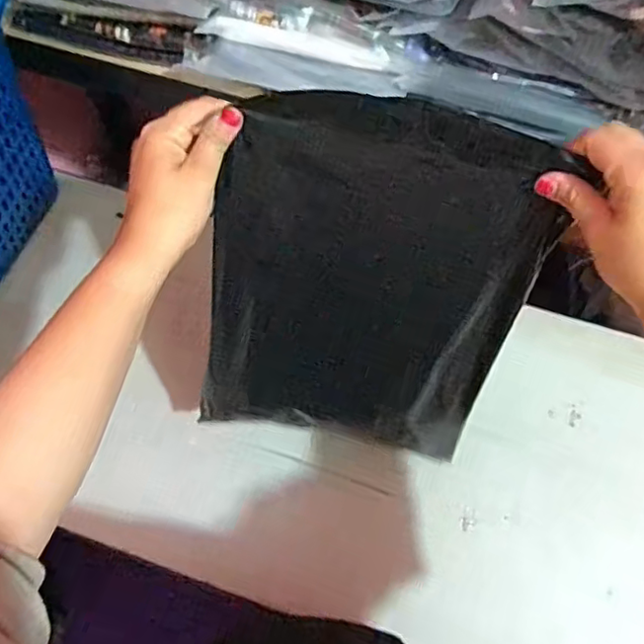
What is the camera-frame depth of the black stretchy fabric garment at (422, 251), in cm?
50.8
